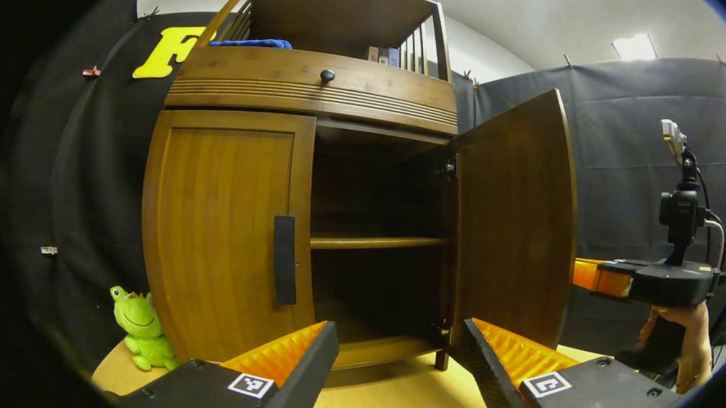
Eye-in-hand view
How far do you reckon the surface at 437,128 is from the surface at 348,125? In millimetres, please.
181

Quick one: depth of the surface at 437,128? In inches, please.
19.4

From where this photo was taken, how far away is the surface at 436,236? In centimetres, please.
53.4

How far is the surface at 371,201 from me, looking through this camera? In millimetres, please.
788

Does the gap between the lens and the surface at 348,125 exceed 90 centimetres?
no

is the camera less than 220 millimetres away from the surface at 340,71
no

